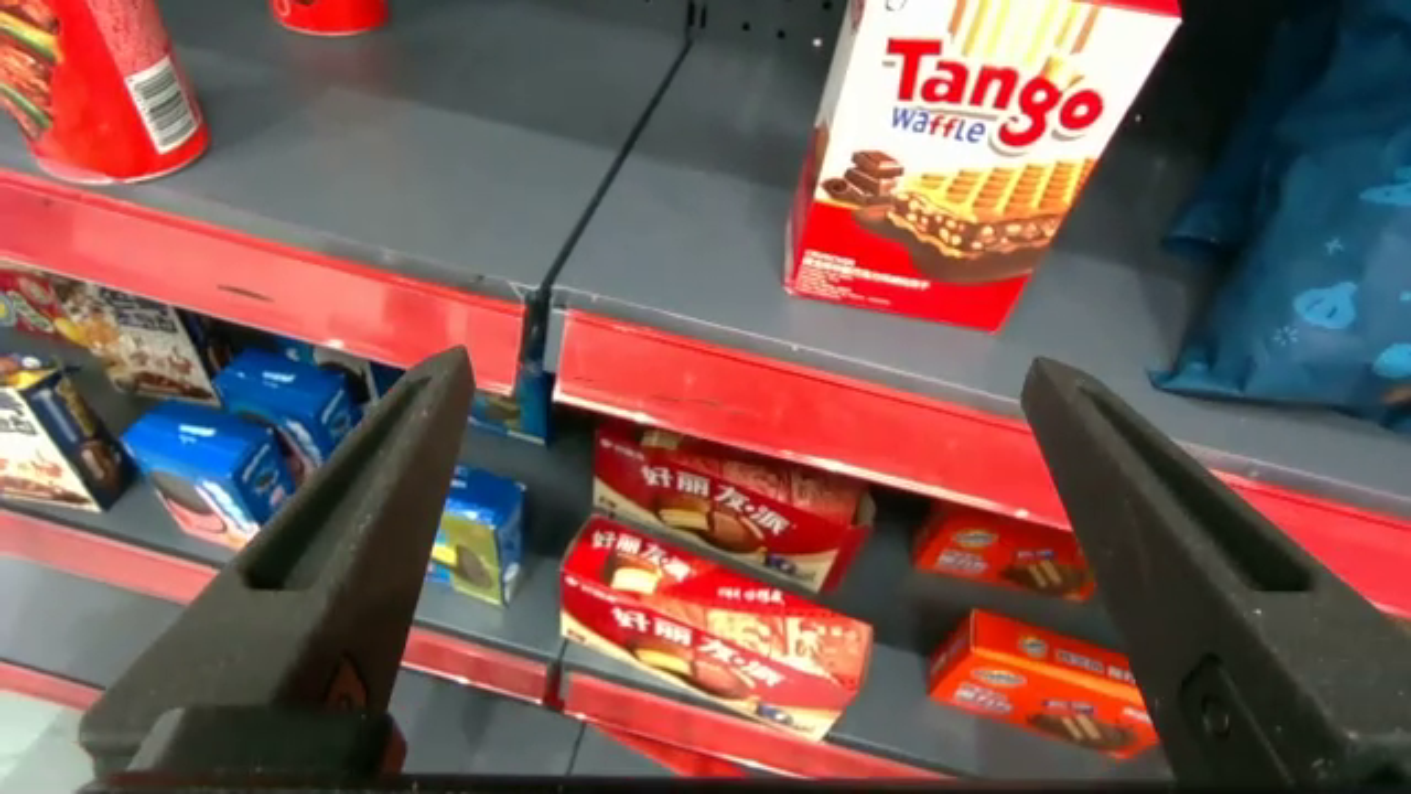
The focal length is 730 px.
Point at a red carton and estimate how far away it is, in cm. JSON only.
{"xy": [708, 627], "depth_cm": 54.1}
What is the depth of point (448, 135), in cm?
38.7
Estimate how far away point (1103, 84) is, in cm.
24.9
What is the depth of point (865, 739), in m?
0.602
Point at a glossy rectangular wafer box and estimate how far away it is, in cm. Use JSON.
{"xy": [777, 514], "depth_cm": 63.4}
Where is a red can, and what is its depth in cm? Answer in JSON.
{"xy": [95, 89], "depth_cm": 30.3}
